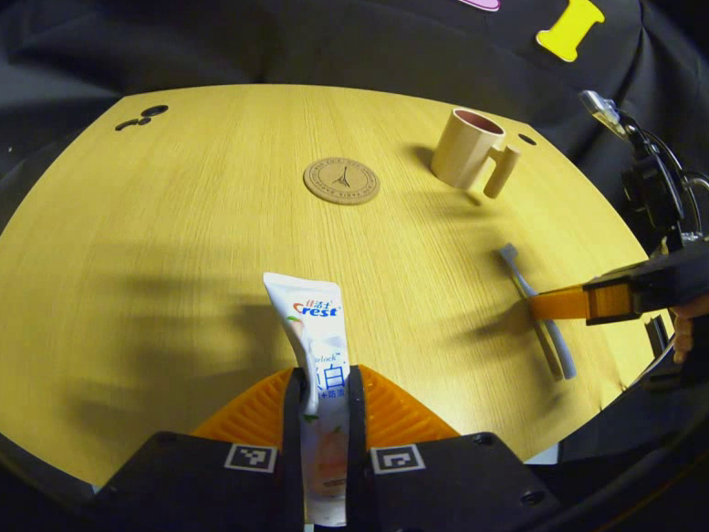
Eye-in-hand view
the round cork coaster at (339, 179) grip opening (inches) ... 4
